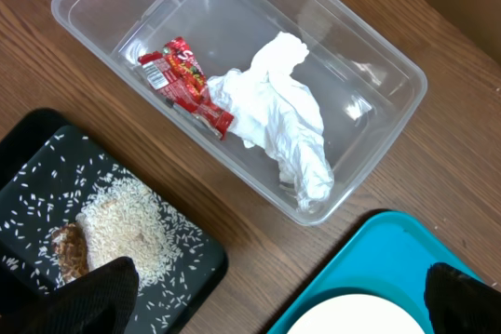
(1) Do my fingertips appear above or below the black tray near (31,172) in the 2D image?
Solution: below
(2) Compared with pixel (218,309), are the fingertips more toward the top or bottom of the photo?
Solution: top
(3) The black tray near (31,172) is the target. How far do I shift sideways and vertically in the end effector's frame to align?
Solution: left by 29.2 cm, down by 8.5 cm
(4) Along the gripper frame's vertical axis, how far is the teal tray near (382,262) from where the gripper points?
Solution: down by 19.7 cm
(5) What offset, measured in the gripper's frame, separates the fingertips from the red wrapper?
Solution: left by 13.0 cm, up by 2.2 cm, forward by 29.3 cm
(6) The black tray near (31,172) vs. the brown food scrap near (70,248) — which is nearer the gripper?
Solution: the brown food scrap
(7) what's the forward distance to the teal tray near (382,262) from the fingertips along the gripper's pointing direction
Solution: approximately 21.2 cm
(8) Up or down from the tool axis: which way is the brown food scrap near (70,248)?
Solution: down
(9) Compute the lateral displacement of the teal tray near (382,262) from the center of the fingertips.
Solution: right by 12.2 cm
